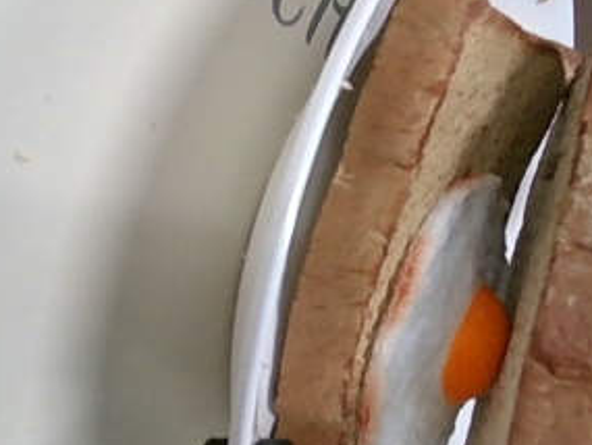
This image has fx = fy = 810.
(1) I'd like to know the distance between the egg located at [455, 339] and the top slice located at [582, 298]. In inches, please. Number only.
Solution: 1.6
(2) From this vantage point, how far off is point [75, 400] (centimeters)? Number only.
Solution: 14.7
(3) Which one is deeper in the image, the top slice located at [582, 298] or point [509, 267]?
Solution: point [509, 267]
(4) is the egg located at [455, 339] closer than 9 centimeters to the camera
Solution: No
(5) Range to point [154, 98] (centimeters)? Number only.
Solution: 14.7
